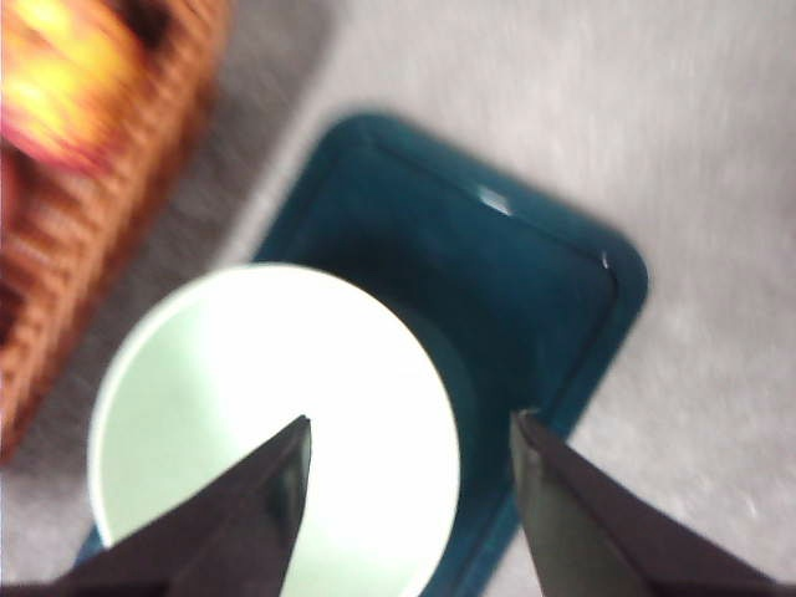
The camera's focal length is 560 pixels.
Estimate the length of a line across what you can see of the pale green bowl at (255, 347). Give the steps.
Actual span ≈ 12.9 cm
Edges: (104, 378), (457, 477)
Span in the image = √((457 - 104)² + (477 - 378)²) = 367 px
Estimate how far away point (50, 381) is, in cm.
27.2
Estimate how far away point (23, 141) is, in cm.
22.3
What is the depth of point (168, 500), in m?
0.22
